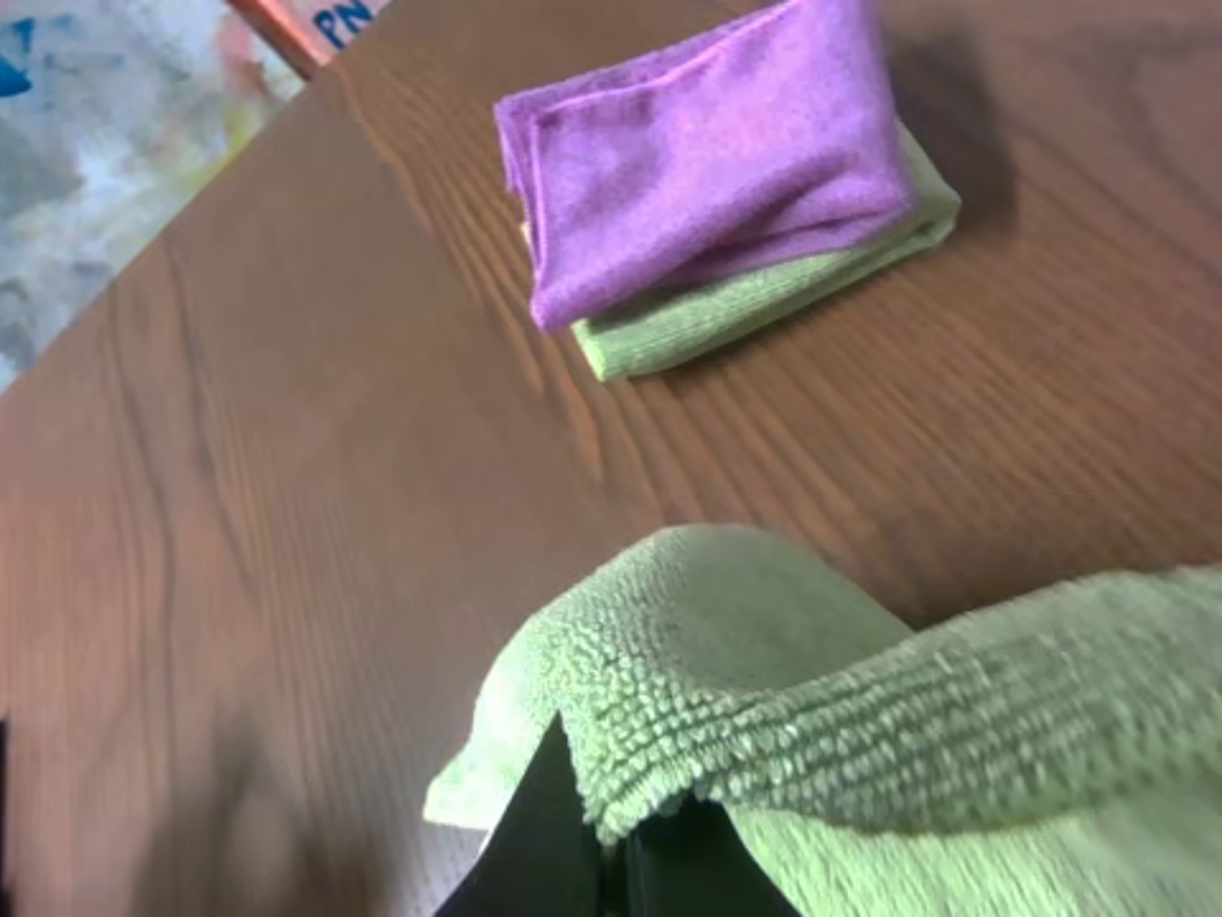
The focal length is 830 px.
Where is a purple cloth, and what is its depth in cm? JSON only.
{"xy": [703, 164], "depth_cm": 31.0}
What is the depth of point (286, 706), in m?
0.376
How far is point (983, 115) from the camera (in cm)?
32.0
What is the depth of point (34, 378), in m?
0.696
